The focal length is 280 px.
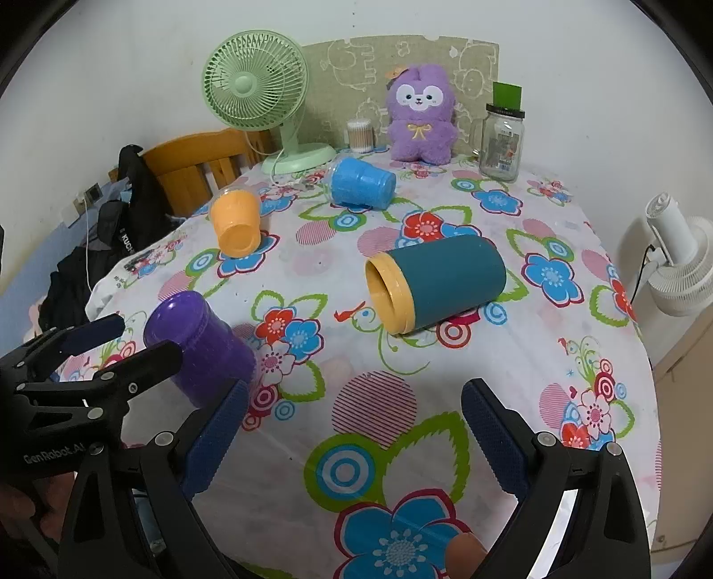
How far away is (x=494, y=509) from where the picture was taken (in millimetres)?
120

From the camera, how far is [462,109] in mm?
443

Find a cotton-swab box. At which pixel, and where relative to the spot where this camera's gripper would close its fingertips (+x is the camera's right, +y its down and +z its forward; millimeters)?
[360,136], offset (11, -409, 393)

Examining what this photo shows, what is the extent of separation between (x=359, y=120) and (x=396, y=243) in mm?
401

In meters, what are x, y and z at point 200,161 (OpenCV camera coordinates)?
(-0.486, -0.455, 0.680)

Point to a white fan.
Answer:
(678, 263)

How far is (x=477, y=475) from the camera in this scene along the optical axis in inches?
5.46

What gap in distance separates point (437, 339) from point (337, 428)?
0.104 meters

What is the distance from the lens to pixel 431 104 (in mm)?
397

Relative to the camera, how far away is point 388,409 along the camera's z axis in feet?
0.589

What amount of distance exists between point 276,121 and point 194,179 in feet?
1.712

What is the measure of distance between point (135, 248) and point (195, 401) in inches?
36.64

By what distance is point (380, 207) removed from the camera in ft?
1.153

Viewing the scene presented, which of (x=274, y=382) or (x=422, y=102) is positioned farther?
(x=422, y=102)

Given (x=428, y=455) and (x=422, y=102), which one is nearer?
(x=428, y=455)

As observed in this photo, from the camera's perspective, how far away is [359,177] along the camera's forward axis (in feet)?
1.066

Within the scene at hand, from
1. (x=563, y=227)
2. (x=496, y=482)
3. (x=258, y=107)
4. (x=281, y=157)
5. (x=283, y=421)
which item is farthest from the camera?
(x=281, y=157)

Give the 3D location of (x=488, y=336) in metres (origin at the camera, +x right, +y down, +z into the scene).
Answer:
(0.111, 0.026, 0.208)

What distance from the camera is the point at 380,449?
0.161m
